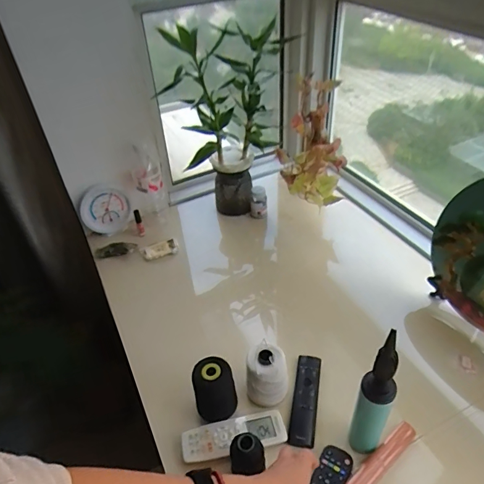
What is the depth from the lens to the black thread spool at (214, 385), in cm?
63.3
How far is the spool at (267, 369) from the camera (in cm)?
66.3
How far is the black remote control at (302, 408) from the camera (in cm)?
68.2
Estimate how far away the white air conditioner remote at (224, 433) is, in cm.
63.1
